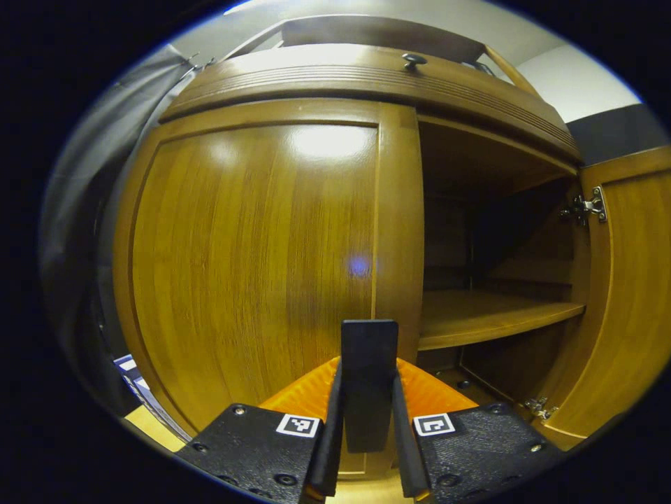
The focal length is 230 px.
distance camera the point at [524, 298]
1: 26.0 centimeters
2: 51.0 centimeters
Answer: 1
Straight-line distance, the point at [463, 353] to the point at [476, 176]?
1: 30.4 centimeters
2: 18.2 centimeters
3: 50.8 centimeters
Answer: 3
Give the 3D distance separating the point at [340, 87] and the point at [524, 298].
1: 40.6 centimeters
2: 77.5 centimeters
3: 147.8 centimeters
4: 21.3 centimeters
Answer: 1
